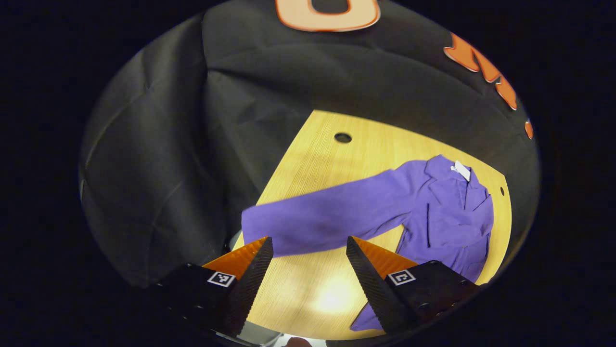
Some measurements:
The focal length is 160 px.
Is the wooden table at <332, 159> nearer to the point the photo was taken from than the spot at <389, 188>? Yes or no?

no

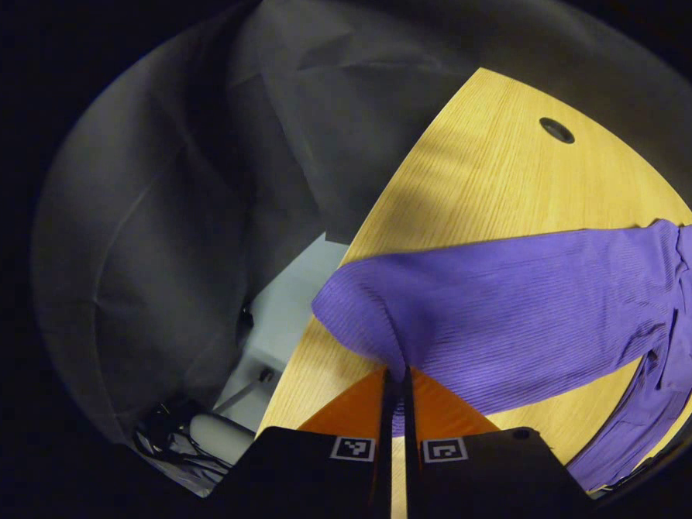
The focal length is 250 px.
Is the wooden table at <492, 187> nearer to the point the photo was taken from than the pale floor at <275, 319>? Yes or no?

yes

